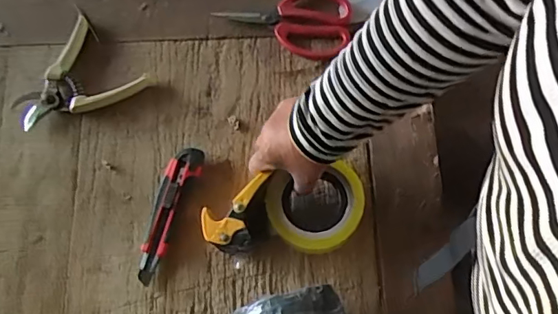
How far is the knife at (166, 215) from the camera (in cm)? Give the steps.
Opposite edges: (195, 148), (138, 279)
Actual size across the line of sight ~ 17.5 cm
Size in the image = sqrt((195 - 138)**2 + (279 - 148)**2) = 143 px
Focal length ~ 500 px
Distance from the camera = focal length * actual size / size in the image = 500 * 17.5 / 143 = 61.2 cm
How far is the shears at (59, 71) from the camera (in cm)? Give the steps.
Opposite edges: (92, 24), (12, 108)
Actual size across the line of sight ~ 15.2 cm
Size in the image = sqrt((92 - 12)**2 + (108 - 24)**2) = 116 px
Distance from the camera = focal length * actual size / size in the image = 500 * 15.2 / 116 = 65.5 cm
